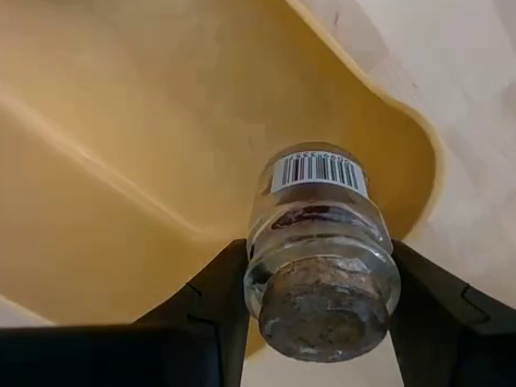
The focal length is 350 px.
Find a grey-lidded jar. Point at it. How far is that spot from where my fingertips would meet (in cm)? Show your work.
Where the fingertips would meet: pixel (319, 253), depth ≈ 10.9 cm
Grey-lidded jar: pixel (322, 279), depth ≈ 7.2 cm
Ahead = object depth − fingertip depth = 7.2 − 10.9 = -3.7 cm
Right of the fingertips ≈ -0.3 cm
Down from the fingertips ≈ -0.1 cm
Total distance = √(ahead² + right² + down²) = √((-3.7)² + (-0.3)² + (-0.1)²) = 3.7 cm
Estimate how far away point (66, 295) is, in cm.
13.6
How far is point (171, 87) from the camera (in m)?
0.16
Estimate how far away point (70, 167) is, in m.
0.17
